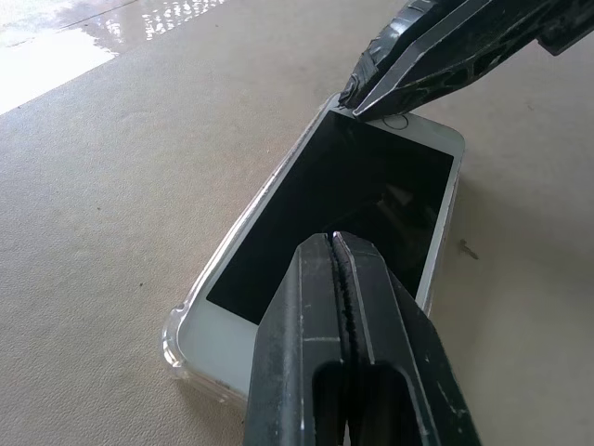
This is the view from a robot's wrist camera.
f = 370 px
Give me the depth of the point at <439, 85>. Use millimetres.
I'd say 120 millimetres.
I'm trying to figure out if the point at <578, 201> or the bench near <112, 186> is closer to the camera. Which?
The nearer one is the bench near <112, 186>.
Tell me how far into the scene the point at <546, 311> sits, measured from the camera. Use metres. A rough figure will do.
Around 0.11 metres.
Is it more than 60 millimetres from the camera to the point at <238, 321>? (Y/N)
Y.
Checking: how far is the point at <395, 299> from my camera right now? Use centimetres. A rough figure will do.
It's about 7 centimetres away.
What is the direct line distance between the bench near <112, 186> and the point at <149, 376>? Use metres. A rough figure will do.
Looks like 0.06 metres.
